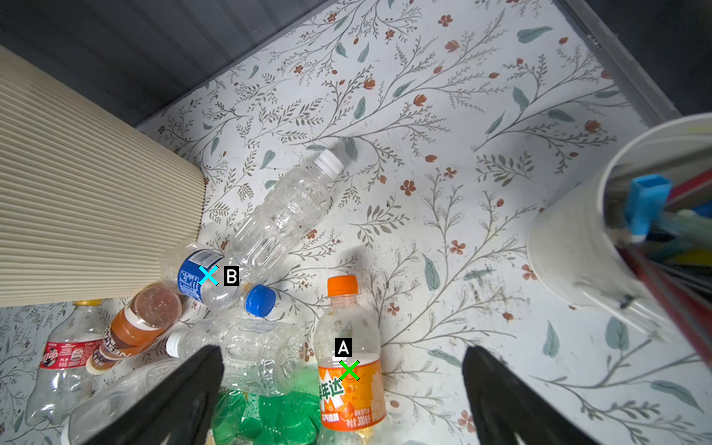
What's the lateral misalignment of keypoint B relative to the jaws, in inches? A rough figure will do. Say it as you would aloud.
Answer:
six inches to the left
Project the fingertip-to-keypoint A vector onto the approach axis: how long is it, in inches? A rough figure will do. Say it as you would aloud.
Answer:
three inches
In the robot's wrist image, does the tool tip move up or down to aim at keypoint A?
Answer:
down
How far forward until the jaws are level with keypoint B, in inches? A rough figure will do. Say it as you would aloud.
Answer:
six inches
